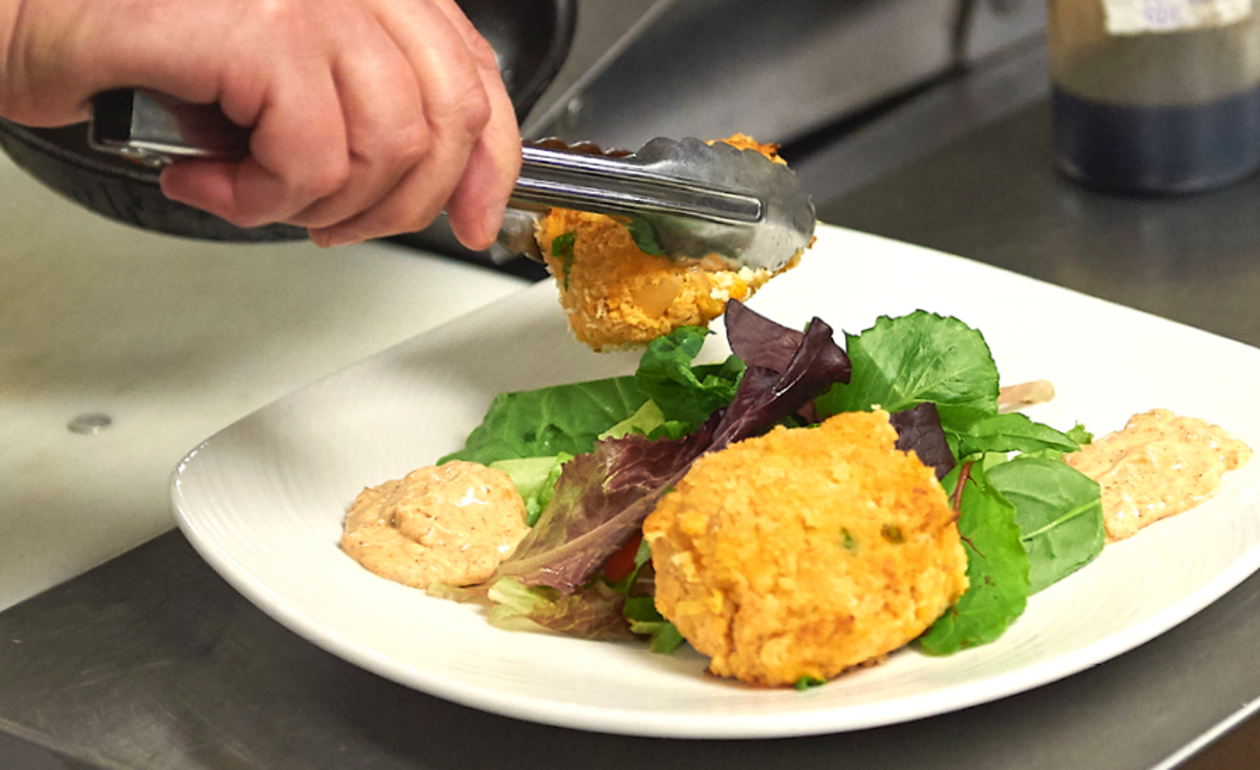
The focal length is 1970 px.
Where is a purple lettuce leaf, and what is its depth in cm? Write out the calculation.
Position in the image: (660, 465)
Edge pixels: (511, 577), (830, 328)
Size in pixels = √((830 − 511)² + (577 − 328)²) = 405 px
Real size ≈ 12.0 cm
Depth = focal length × real size ÷ size in pixels = 1970 × 12.0 ÷ 405 = 58.4 cm
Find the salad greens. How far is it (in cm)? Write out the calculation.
Position in the image: (746, 396)
Edge pixels: (444, 458), (1088, 436)
Size in pixels = √((1088 − 444)² + (458 − 436)²) = 644 px
Real size ≈ 19.2 cm
Depth = focal length × real size ÷ size in pixels = 1970 × 19.2 ÷ 644 = 58.7 cm
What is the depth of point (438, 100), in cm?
50.6
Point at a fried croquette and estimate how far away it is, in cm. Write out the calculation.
Position in the image: (805, 550)
Edge pixels: (657, 584), (954, 520)
Size in pixels = √((954 − 657)² + (584 − 520)²) = 304 px
Real size ≈ 7.8 cm
Depth = focal length × real size ÷ size in pixels = 1970 × 7.8 ÷ 304 = 50.5 cm
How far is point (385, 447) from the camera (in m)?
0.644
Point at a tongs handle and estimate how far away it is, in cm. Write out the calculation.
Position in the image: (536, 184)
Edge pixels: (94, 116), (760, 206)
Size in pixels = √((760 − 94)² + (206 − 116)²) = 672 px
Real size ≈ 19.1 cm
Depth = focal length × real size ÷ size in pixels = 1970 × 19.1 ÷ 672 = 56.0 cm
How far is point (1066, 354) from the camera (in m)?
0.645
